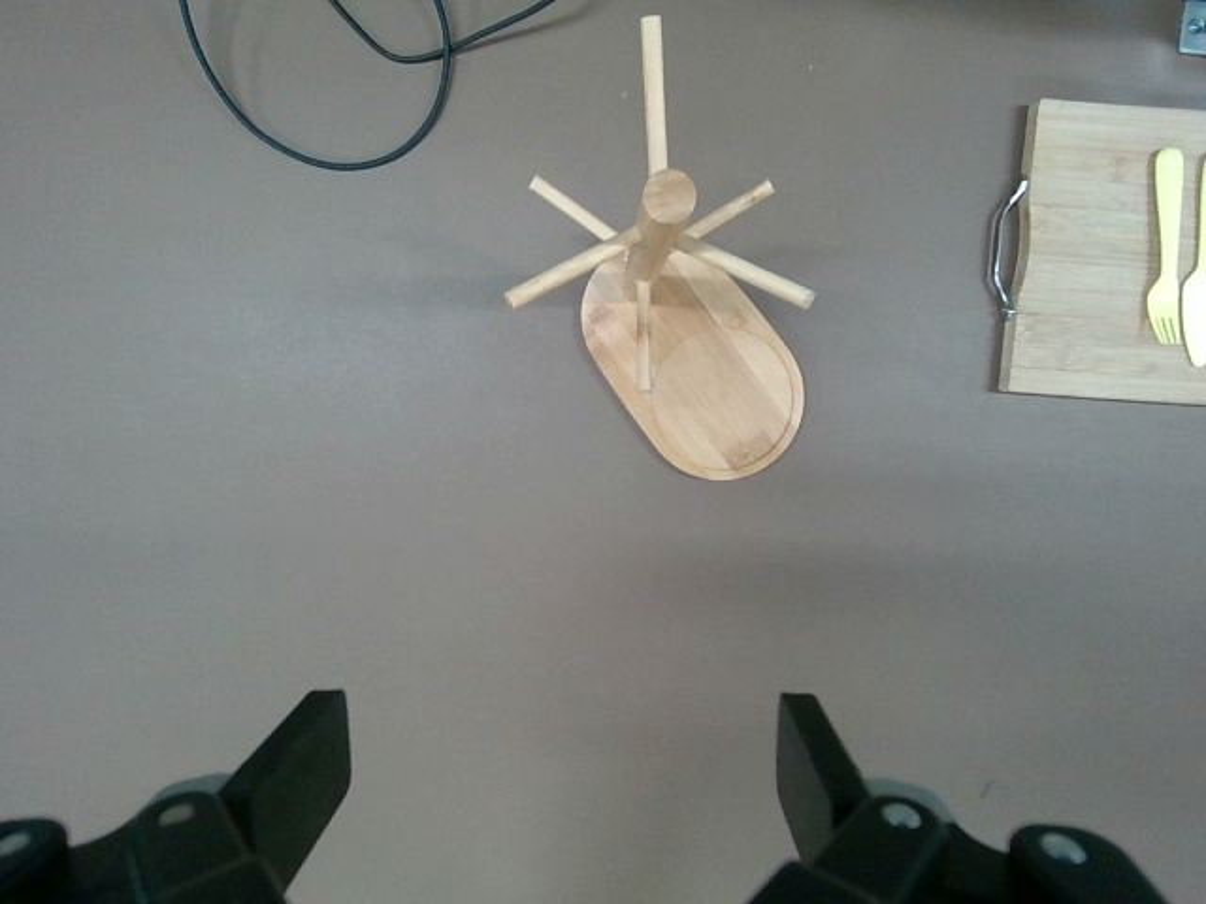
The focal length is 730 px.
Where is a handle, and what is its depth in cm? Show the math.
Location: (1171, 161)
Edge pixels: (1169, 147), (1169, 274)
Size in pixels = 274 - 147 = 127 px
Real size ≈ 10.1 cm
Depth = focal length * real size / size in pixels = 730 * 10.1 / 127 = 58.1 cm
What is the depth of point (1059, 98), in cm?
60.5
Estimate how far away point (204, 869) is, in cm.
9.0
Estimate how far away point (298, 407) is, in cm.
61.2
